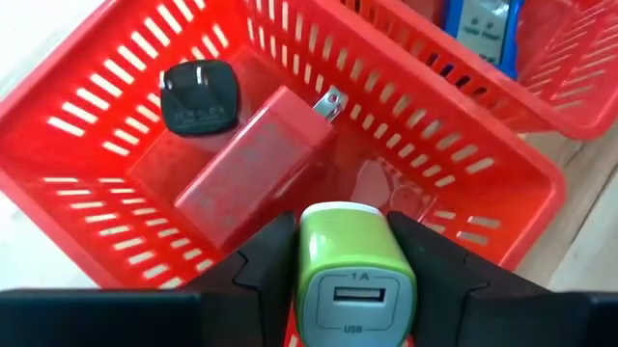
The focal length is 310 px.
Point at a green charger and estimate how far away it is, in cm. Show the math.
Pixel: (357, 280)
Opposite edges: (298, 274), (413, 274)
Apparent span = 413 - 298 = 115 px
Real span ≈ 2.7 cm
Distance = focal length * real span / apparent span = 310 * 2.7 / 115 = 7.3 cm
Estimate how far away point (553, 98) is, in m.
0.120
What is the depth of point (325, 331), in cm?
7.4
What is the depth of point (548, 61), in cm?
14.7
